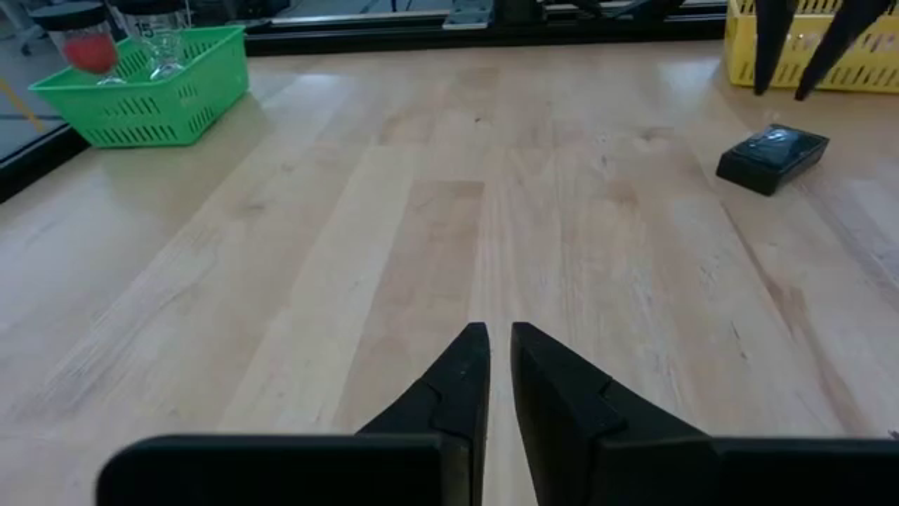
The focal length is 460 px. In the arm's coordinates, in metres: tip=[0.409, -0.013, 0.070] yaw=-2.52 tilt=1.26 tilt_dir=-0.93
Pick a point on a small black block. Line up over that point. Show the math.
Small black block: at (773, 156)
Spot straight below the gripper: (495, 483)
Gap right in the image ≈ 0.177 m
Gap up in the image ≈ 0.173 m
Image right, in the arm's axes = (cos(yaw), sin(yaw)) = (cos(-2.52), sin(-2.52)) = (-0.813, -0.582)
Image up, in the arm's axes = (-sin(yaw), cos(yaw)) = (0.582, -0.813)
Move = gap right × image right + gap up × image up = 0.177 × (-0.813, -0.582) + 0.173 × (0.582, -0.813) = (-0.043, -0.244) m
Goal = tip + move = (0.409, -0.013) + (-0.043, -0.244) = (0.366, -0.257) m
Distance to move = √((-0.043)² + (-0.244)²) = 0.248 m
Already lined up (within 0.02 m)? 0.248 ≥ 0.02, so no
